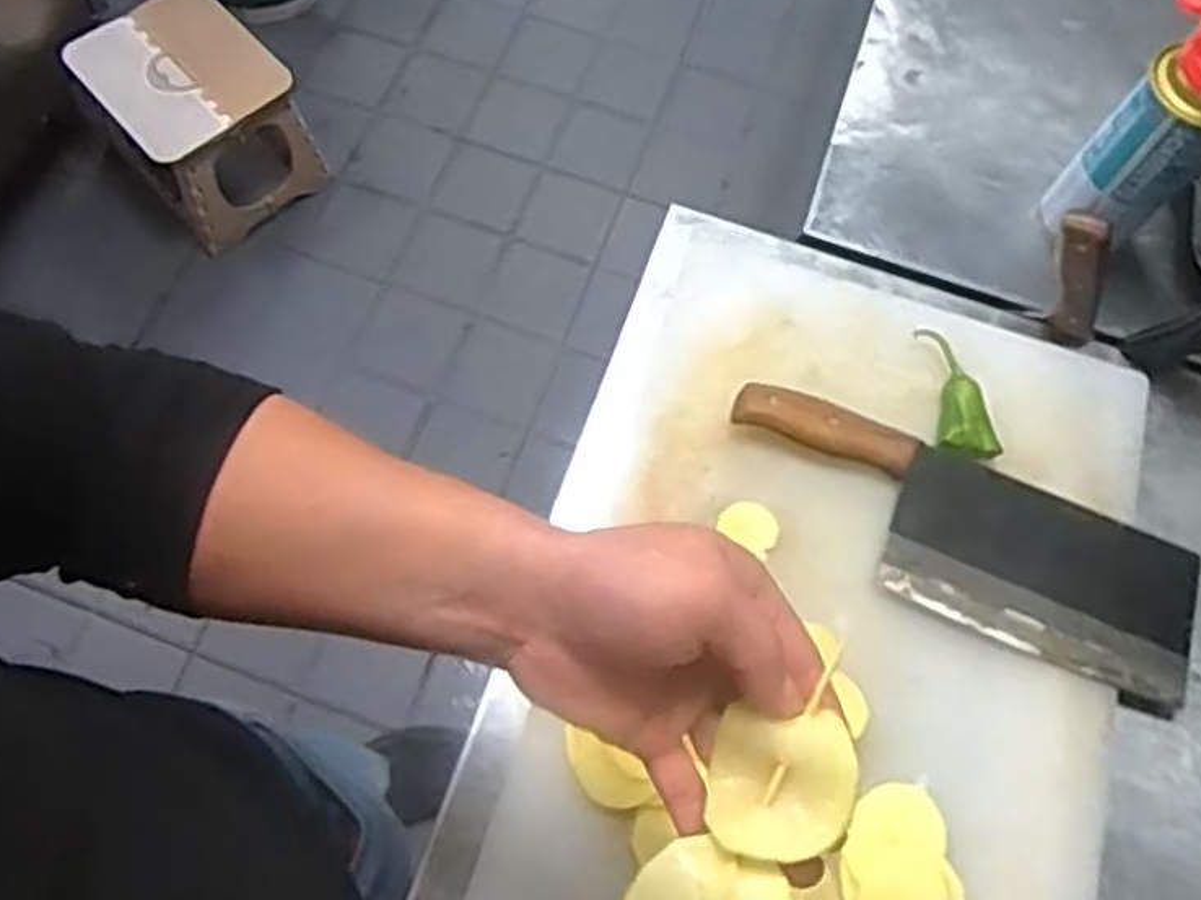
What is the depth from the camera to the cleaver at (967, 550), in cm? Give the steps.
Edges: (730, 419), (1194, 618)
Physical size across the view ≈ 31.5 cm
Size in the image = √((1194 - 730)² + (618 - 419)²) = 505 px
Focal length ≈ 1060 px
Depth = focal length · physical size / size in the image = 1060 · 31.5 / 505 = 66.1 cm
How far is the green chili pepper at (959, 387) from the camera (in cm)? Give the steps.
Edges: (928, 328), (973, 457)
Physical size across the view ≈ 9.1 cm
Size in the image = √((973 - 928)² + (457 - 328)²) = 137 px
Depth = focal length · physical size / size in the image = 1060 · 9.1 / 137 = 70.4 cm
